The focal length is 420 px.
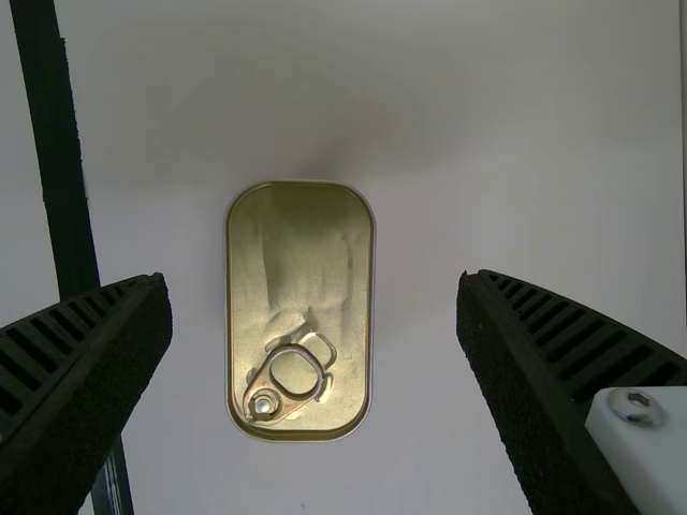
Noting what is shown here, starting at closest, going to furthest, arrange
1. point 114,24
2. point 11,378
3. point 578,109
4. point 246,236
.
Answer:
1. point 11,378
2. point 246,236
3. point 114,24
4. point 578,109

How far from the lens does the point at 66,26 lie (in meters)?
0.189

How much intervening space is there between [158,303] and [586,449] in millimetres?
97

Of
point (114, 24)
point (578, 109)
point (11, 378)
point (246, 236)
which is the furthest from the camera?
point (578, 109)

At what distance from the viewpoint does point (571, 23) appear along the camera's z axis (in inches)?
8.17

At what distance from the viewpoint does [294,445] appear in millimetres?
214

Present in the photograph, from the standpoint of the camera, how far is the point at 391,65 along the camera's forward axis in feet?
0.663

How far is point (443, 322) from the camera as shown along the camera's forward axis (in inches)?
8.44

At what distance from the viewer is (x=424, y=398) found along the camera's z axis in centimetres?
21.7

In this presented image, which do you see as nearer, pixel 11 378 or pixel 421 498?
pixel 11 378

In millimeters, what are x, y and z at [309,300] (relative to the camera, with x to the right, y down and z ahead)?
(-13, 17, 161)

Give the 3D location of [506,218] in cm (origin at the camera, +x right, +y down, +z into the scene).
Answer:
(8.2, -2.0, 21.3)

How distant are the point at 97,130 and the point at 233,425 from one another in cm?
15.5

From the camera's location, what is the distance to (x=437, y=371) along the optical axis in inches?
8.51

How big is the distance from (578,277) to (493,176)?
0.230ft

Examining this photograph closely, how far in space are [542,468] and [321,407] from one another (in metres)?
0.108

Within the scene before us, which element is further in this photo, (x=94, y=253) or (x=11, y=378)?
(x=94, y=253)

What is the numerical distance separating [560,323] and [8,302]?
9.07 inches

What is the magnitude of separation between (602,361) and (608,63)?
19.9 centimetres

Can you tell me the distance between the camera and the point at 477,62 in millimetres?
205

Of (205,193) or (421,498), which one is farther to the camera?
(421,498)

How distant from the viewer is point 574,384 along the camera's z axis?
71 mm

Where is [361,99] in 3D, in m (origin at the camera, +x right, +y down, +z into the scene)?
(0.008, -0.076, 0.202)
